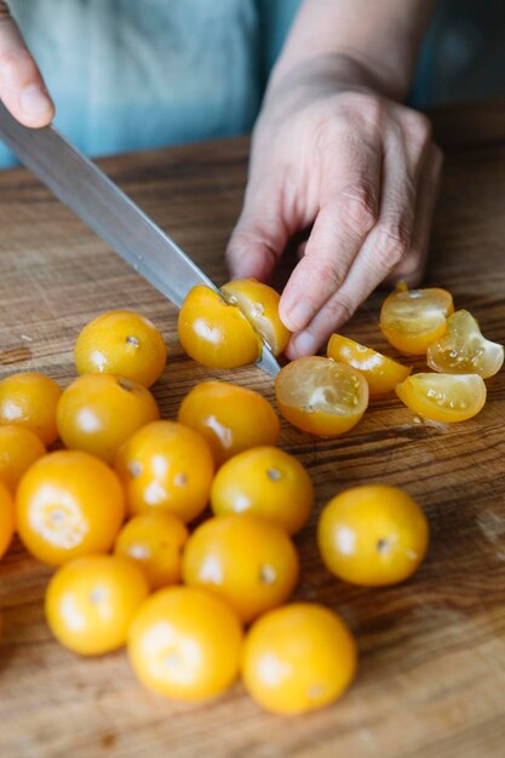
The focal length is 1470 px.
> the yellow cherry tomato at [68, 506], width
2.6 cm
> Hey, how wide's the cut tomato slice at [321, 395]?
2.5 cm
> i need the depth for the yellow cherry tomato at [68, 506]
34.7 cm
